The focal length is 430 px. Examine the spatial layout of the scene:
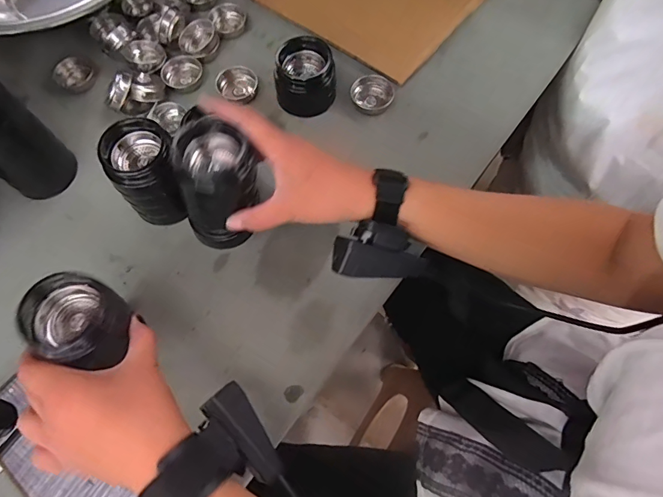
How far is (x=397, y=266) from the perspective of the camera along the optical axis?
341mm

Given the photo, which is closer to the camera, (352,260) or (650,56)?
(352,260)

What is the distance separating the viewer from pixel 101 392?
268 millimetres

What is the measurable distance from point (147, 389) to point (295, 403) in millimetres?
124

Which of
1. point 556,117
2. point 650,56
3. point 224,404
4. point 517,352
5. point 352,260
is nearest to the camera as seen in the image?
point 224,404

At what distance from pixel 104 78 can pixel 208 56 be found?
12.0cm

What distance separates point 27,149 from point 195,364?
248 mm

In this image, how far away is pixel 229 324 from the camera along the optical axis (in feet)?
1.25

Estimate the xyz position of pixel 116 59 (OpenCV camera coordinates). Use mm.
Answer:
(-245, -215, 472)

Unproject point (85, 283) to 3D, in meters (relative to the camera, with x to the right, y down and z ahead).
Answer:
(-0.181, 0.026, 0.303)

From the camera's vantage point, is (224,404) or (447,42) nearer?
(224,404)

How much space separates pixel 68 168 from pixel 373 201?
31.2 centimetres

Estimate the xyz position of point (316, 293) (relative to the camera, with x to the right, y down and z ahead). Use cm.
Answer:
(-1.5, 4.1, 39.5)

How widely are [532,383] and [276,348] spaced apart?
22.9 centimetres

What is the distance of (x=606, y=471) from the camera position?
0.22m

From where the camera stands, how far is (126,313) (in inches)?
12.63

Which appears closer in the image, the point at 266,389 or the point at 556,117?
the point at 266,389

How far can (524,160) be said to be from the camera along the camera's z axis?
2.233ft

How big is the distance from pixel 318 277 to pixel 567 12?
0.42 m

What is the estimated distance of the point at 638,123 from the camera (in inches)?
19.86

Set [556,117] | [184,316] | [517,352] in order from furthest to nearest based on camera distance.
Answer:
[556,117] > [517,352] > [184,316]

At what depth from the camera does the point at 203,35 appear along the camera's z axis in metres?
0.48

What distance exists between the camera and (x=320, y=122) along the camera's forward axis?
469mm
